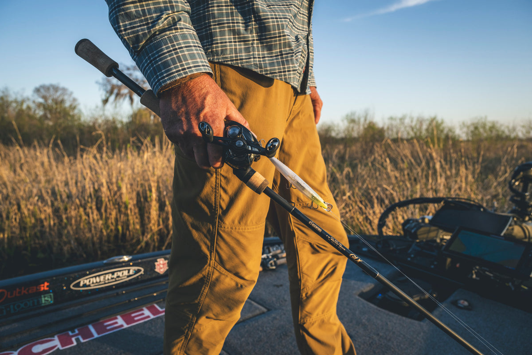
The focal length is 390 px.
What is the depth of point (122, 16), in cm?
54.5
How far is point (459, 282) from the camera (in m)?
1.13
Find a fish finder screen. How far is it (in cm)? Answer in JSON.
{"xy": [487, 247], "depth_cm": 110.1}
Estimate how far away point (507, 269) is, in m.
1.01
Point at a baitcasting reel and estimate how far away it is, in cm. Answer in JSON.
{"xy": [239, 144], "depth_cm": 52.4}
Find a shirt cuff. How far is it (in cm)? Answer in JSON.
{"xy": [172, 59], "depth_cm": 54.8}
